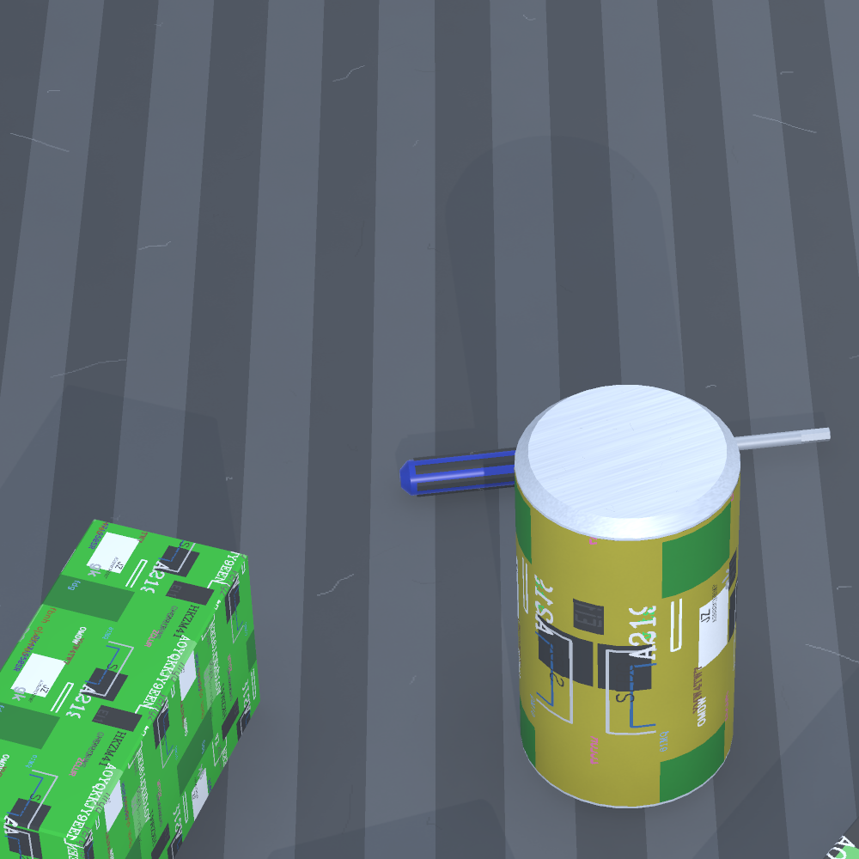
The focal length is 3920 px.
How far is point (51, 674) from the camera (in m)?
1.16
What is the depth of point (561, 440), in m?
1.15
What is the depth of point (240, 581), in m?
1.20
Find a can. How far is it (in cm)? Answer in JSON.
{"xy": [627, 593], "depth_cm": 113.5}
